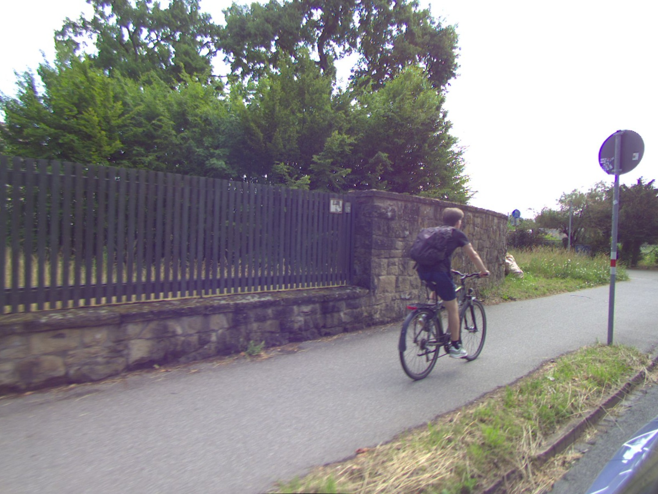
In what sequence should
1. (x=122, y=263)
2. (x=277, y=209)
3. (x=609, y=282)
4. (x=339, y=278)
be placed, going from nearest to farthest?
(x=122, y=263) < (x=277, y=209) < (x=339, y=278) < (x=609, y=282)

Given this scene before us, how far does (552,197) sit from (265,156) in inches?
828

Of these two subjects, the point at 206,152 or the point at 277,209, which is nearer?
the point at 277,209

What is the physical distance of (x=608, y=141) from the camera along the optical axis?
5.94m

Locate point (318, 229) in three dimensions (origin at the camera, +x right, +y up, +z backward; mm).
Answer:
(-158, 232, -5756)

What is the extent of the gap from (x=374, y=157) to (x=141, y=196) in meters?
12.5

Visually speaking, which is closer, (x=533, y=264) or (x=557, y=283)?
(x=557, y=283)

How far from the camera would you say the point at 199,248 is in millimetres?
4524

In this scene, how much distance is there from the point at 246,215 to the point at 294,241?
0.80 m

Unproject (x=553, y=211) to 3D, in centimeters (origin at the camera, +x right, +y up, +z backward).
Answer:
(1369, 208, -2566)

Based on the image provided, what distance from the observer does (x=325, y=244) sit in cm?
587

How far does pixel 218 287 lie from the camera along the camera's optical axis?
4721 millimetres

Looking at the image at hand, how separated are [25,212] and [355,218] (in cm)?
414

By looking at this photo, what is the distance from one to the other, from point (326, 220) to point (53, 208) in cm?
335

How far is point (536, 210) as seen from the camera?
27147 mm

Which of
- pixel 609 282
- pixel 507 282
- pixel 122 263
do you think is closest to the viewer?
pixel 122 263

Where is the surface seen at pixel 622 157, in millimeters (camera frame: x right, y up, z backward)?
(3970, 1165, -5735)

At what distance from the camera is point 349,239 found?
20.2 feet

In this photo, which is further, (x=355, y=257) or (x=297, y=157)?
(x=297, y=157)

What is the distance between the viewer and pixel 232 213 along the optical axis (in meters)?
4.78

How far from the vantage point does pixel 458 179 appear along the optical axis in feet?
58.6

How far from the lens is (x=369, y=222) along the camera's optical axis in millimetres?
6178

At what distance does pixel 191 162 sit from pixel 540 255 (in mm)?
13448
